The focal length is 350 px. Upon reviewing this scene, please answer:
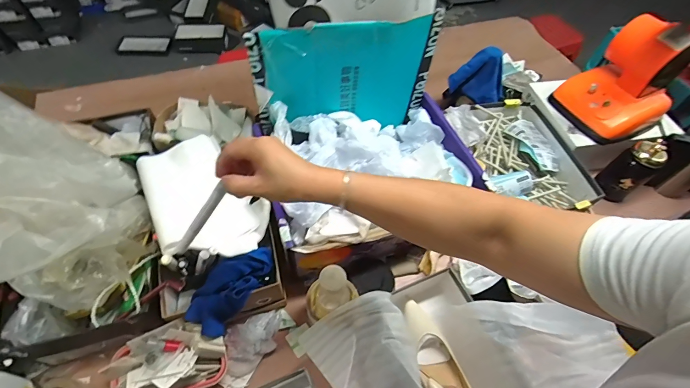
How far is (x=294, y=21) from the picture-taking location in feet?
1.840

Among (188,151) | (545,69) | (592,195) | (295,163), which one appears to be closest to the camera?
(295,163)

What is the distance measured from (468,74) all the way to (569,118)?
0.852 ft

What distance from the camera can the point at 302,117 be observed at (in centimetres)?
71.0

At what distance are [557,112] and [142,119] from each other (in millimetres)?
976

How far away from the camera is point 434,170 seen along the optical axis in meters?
0.667

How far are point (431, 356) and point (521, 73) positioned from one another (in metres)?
0.795

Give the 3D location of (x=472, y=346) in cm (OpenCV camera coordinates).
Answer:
(20.9, 25.0, 56.9)

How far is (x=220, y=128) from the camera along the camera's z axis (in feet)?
2.542

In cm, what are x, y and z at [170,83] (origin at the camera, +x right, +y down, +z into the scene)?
(-49.4, -31.4, 98.8)

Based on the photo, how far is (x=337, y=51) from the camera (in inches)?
24.18

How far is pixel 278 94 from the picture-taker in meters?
0.663

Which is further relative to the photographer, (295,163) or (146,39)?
(146,39)

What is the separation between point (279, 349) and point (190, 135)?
46.8cm

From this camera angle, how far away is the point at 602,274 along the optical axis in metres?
0.269

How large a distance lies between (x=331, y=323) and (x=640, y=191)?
843 millimetres

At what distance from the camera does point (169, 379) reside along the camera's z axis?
0.486 m

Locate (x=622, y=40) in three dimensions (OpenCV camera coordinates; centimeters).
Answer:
(62.3, -34.5, 78.2)

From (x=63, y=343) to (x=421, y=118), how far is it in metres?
0.742

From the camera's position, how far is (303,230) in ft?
2.038

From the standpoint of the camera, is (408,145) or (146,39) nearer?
(408,145)

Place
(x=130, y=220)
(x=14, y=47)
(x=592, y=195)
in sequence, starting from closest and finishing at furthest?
1. (x=130, y=220)
2. (x=592, y=195)
3. (x=14, y=47)

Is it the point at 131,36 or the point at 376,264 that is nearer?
the point at 376,264
